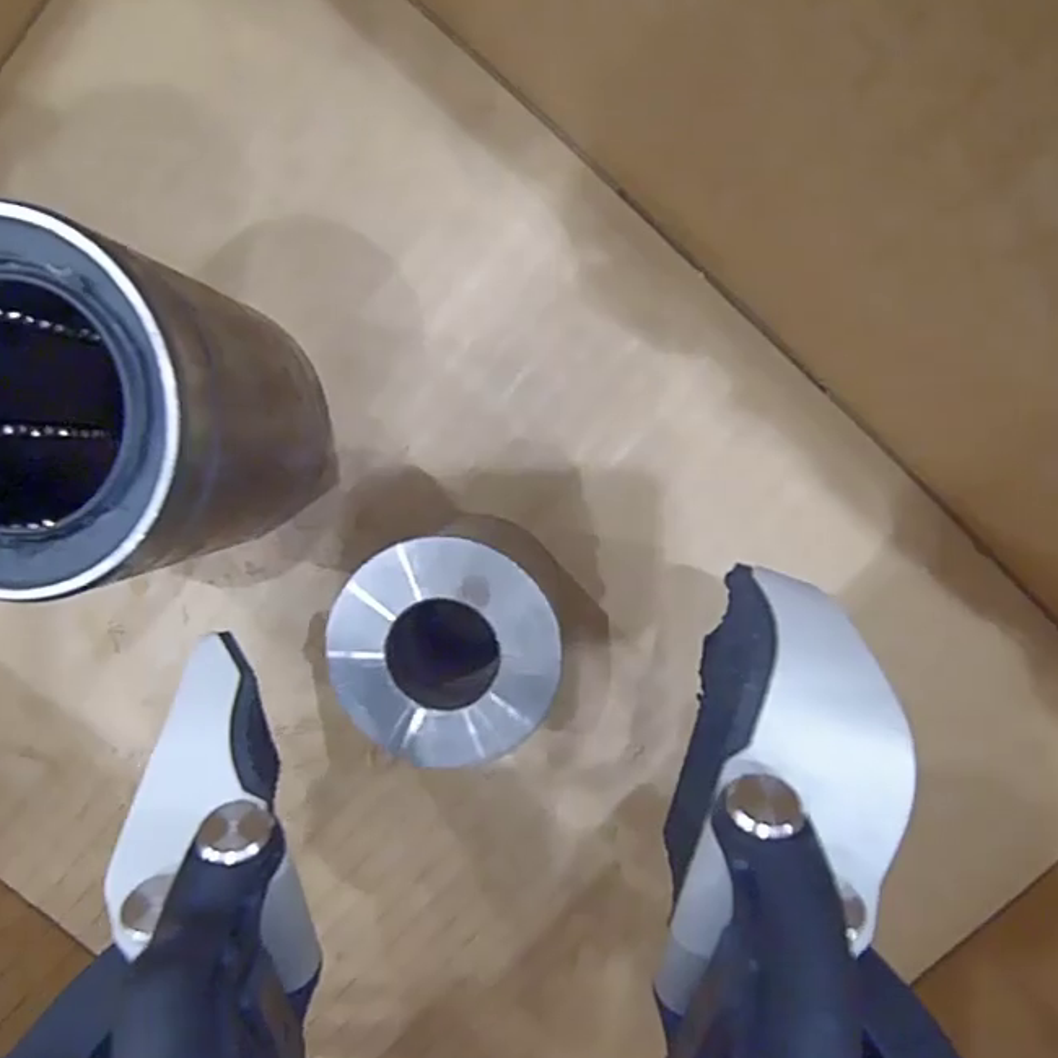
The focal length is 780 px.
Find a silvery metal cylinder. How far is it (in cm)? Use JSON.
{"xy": [446, 653], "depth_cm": 12.9}
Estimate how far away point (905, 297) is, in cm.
10.1
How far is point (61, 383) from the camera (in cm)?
12.3
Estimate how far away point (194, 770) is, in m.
0.095
